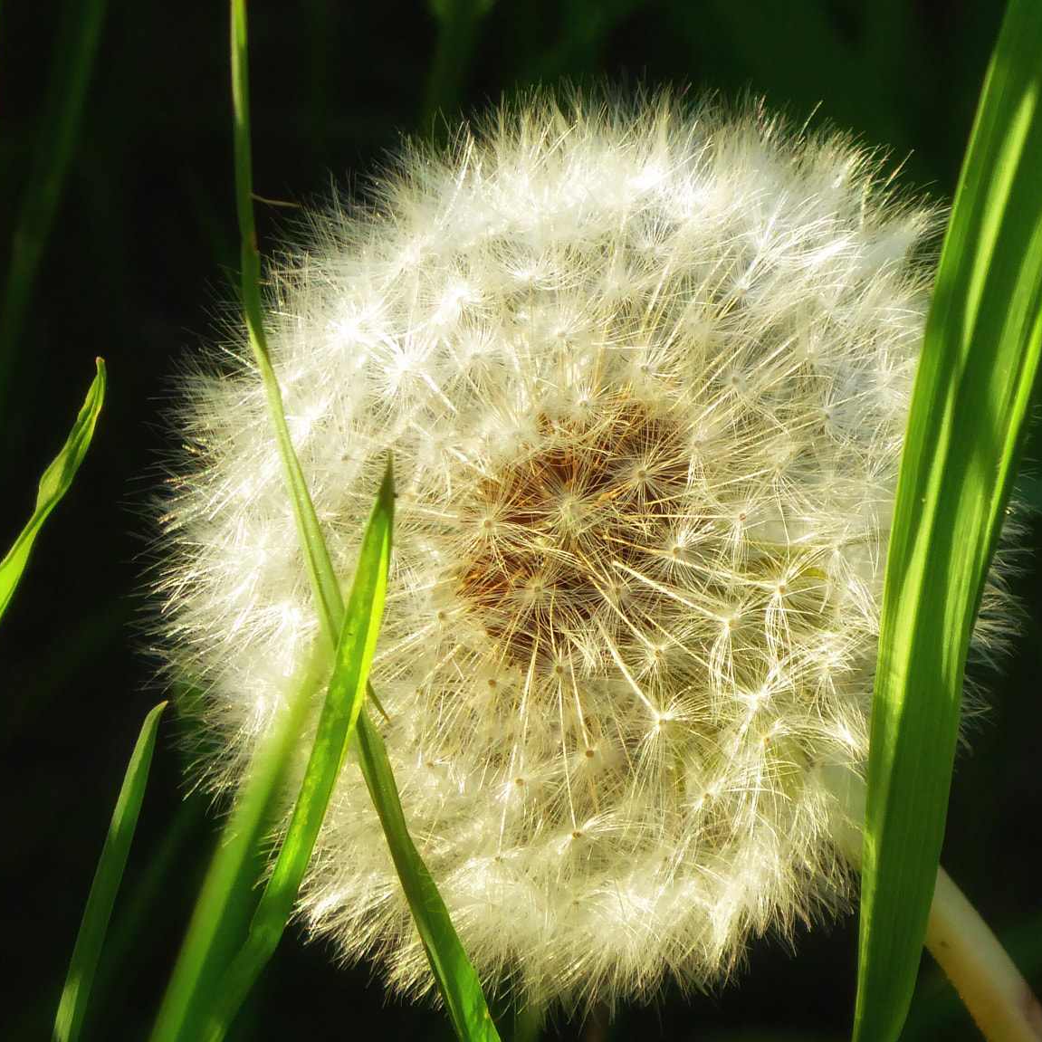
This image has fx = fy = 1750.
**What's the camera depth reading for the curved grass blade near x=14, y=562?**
8.4 centimetres.

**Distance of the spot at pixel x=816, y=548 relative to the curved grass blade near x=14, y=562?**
3.9 centimetres.

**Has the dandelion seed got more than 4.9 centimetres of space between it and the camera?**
Yes.

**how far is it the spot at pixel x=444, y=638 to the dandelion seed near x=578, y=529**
0.9 centimetres.

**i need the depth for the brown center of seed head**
8.7 centimetres.

